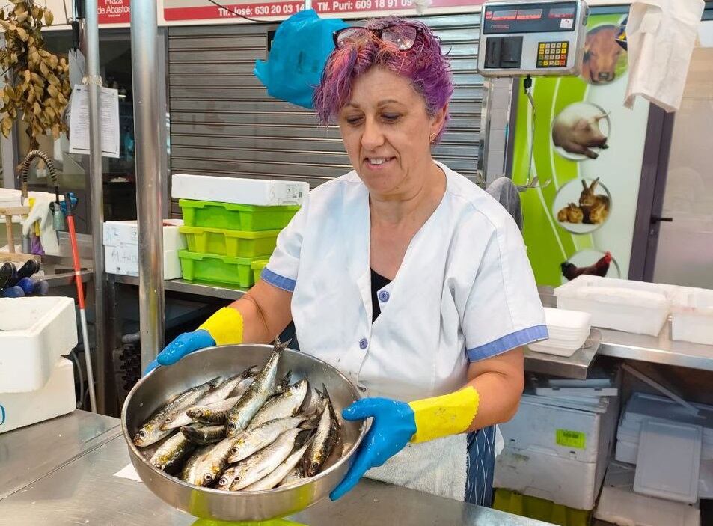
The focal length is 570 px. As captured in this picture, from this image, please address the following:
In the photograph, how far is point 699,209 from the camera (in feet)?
13.4

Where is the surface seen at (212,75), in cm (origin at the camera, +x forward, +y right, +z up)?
(514, -130, 170)

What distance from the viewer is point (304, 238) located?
5.29ft

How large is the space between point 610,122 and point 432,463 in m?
3.45

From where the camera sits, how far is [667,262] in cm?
416

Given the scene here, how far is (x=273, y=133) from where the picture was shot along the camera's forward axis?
16.4ft

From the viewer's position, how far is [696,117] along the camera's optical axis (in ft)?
13.1

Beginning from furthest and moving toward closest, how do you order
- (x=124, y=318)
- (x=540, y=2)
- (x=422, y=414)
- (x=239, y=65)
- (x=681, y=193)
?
(x=239, y=65)
(x=681, y=193)
(x=124, y=318)
(x=540, y=2)
(x=422, y=414)

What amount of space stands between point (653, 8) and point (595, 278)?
1249 millimetres

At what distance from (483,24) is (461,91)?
148 cm

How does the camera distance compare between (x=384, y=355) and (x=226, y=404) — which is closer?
(x=226, y=404)

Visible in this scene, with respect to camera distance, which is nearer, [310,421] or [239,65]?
[310,421]

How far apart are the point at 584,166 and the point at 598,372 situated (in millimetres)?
2052

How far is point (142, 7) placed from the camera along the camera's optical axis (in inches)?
62.7

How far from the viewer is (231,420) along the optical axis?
1136 millimetres

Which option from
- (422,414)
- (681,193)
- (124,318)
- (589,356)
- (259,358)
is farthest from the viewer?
(681,193)

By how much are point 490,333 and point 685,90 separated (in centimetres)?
366

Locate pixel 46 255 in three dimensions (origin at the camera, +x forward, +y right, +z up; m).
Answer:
(3.41, -1.87, 0.05)

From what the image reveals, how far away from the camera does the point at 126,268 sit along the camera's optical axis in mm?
3064

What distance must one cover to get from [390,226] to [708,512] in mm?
2432

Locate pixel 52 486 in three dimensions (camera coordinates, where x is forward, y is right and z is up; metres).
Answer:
(1.30, -0.70, -0.52)

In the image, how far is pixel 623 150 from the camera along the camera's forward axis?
4.09 m

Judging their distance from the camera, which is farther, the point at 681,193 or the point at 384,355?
the point at 681,193
